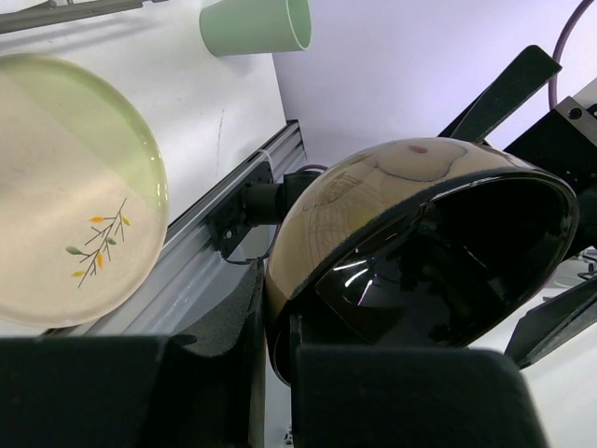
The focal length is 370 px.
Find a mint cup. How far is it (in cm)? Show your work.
Position in the image: (237, 27)
Opposite edges: (200, 28), (311, 28)
Span in pixels = 311 - 200 = 111 px
Real span: about 14.4 cm
Distance = focal length * real span / span in pixels = 370 * 14.4 / 111 = 48.0 cm
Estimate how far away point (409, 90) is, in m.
0.67
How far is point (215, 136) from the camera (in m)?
0.50
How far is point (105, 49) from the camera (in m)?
0.34
